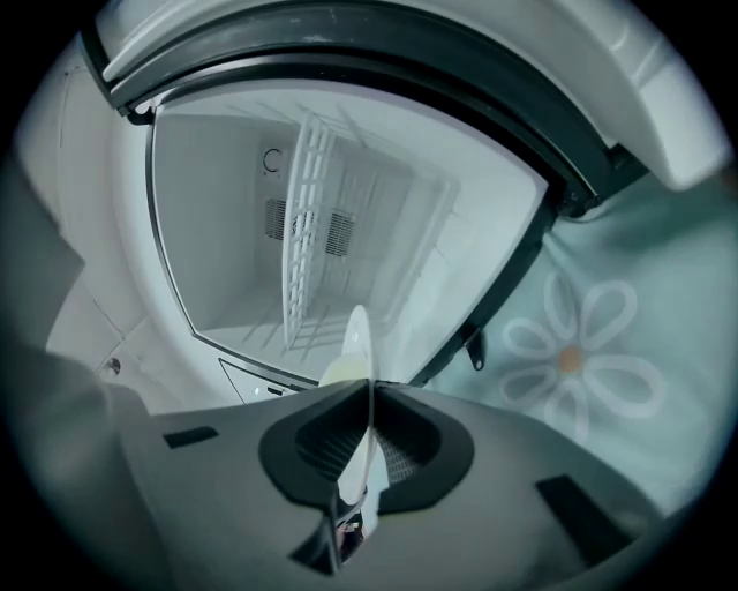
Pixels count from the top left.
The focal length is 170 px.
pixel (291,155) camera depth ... 251 mm
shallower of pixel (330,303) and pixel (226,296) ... pixel (226,296)
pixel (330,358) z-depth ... 316 mm
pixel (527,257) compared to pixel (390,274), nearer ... pixel (527,257)
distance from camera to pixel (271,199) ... 299 mm
